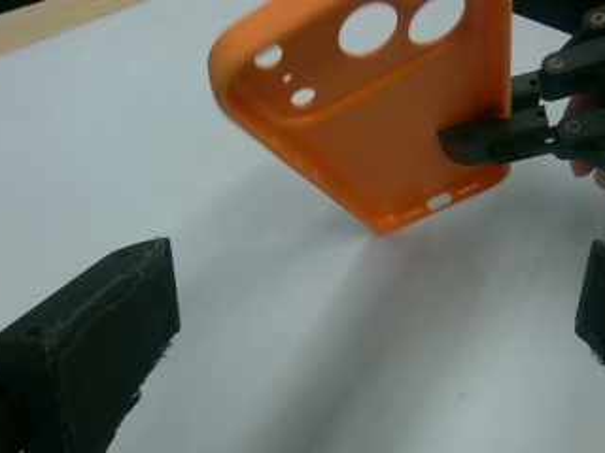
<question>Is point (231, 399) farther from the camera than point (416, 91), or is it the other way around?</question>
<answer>Point (231, 399) is the more distant one.</answer>
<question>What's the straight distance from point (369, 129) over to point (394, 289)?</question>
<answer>It comes to 9.7 centimetres.</answer>
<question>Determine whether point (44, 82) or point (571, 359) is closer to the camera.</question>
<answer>Point (571, 359) is nearer.</answer>
